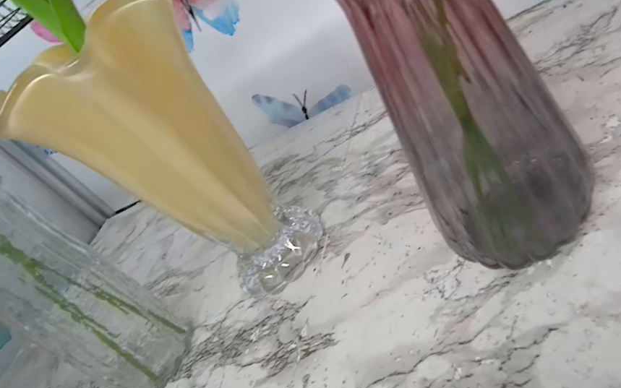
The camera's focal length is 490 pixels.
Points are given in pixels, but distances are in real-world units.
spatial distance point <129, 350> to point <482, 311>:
11.3 inches
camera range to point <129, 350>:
16.3 inches
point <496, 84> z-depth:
8.9 inches
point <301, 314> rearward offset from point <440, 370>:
4.4 inches
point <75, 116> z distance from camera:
12.5 inches
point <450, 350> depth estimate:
10.9 inches
